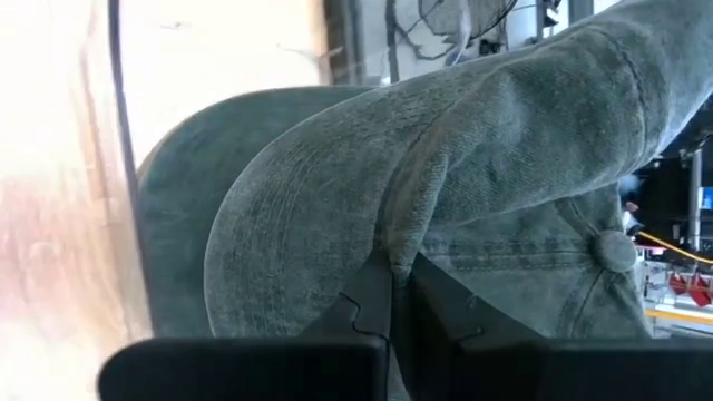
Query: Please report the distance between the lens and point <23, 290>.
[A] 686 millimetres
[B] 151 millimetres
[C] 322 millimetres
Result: B
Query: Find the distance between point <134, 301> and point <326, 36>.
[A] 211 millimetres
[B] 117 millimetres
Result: A
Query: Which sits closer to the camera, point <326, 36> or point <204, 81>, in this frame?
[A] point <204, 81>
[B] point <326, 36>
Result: A
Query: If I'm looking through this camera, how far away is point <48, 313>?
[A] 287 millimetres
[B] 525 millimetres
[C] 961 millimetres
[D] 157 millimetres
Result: D
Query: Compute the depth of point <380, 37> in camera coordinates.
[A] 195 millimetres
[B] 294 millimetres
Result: B
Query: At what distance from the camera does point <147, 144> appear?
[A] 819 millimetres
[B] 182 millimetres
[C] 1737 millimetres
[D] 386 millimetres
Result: B
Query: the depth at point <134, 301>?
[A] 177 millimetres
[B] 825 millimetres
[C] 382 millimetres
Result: A
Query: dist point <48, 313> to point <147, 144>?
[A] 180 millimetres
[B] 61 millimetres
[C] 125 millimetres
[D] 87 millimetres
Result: D
